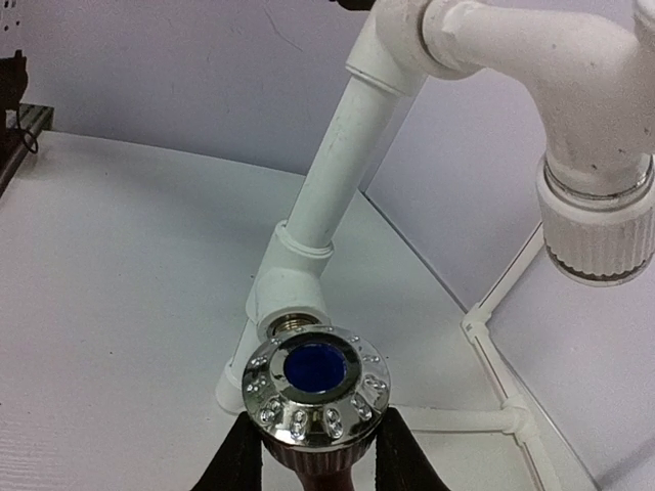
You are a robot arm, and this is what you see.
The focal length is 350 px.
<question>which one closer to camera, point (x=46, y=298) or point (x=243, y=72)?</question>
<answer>point (x=46, y=298)</answer>
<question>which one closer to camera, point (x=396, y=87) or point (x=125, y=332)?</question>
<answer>point (x=396, y=87)</answer>
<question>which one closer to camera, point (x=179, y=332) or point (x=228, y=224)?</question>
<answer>point (x=179, y=332)</answer>
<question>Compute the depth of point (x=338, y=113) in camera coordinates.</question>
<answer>15.2 cm</answer>
